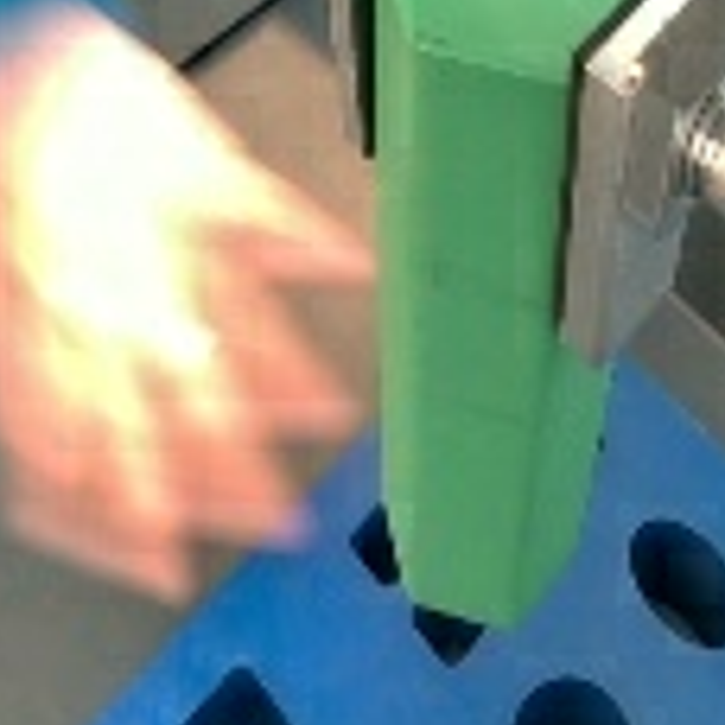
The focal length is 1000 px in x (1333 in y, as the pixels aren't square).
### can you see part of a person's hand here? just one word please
yes

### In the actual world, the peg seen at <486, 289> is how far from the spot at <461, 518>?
about 3.9 cm

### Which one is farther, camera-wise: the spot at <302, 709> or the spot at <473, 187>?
the spot at <302, 709>

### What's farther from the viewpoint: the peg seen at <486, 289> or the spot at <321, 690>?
the spot at <321, 690>

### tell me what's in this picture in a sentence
a long green block is held between metal gripper jaws above a blue board with holes, with a blurry, brightly lit hand on the left.

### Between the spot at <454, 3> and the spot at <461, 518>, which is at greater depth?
the spot at <461, 518>

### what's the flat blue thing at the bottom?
it's a board with dark holes of different shapes in it.

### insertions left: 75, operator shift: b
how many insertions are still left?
there are 75 insertions left.

